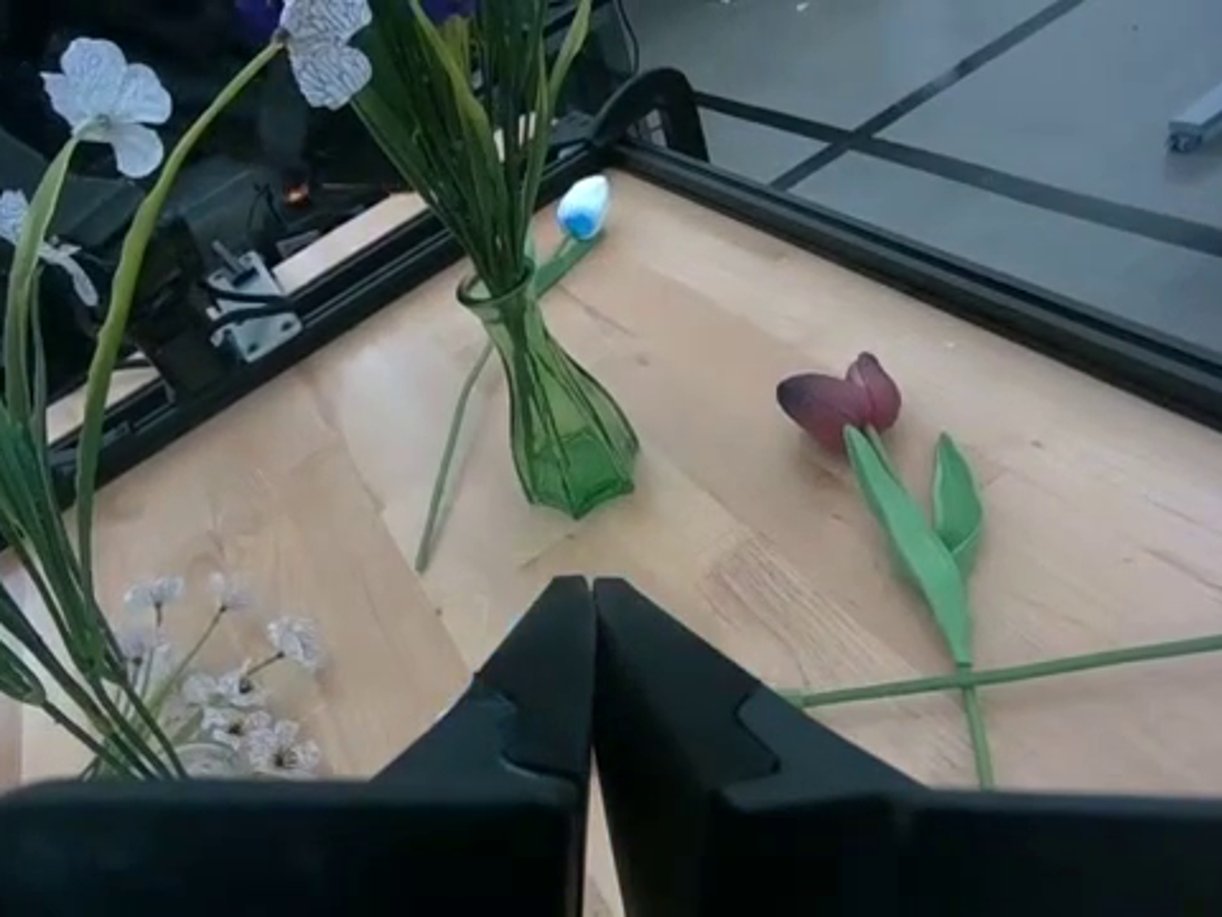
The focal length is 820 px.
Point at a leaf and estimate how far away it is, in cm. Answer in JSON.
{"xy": [955, 495], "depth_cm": 33.4}
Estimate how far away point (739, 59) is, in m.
2.76
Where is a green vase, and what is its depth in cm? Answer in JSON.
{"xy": [576, 444], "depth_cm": 40.8}
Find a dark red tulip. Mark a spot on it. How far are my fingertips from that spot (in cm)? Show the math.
Where the fingertips would meet: at (595, 602), depth ≈ 10.9 cm
Dark red tulip: at (826, 403), depth ≈ 37.0 cm
Ahead = object depth - fingertip depth = 37.0 - 10.9 = 26.1 cm
Right of the fingertips ≈ 12.9 cm
Down from the fingertips ≈ -4.5 cm
Total distance = √(ahead² + right² + down²) = √(26.1² + 12.9² + (-4.5)²) = 29.5 cm
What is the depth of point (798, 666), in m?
0.32
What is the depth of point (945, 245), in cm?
174.1
